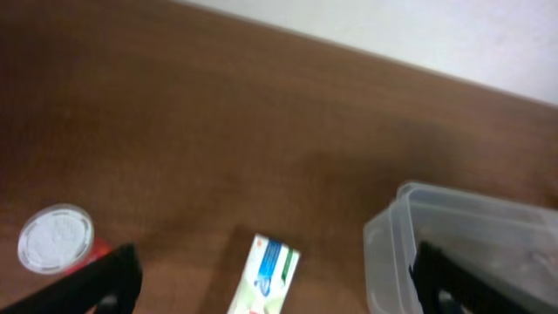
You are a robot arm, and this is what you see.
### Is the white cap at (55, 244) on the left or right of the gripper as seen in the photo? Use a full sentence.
To line up with the white cap at (55, 244), the gripper must shift left.

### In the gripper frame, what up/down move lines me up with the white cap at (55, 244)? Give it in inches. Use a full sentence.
In the gripper's own frame, the vertical correction needed to align with the white cap at (55, 244) is 1.5 in down.

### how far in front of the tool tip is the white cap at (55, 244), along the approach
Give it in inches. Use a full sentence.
The approach depth from the fingertips to the white cap at (55, 244) is about 1.8 in.

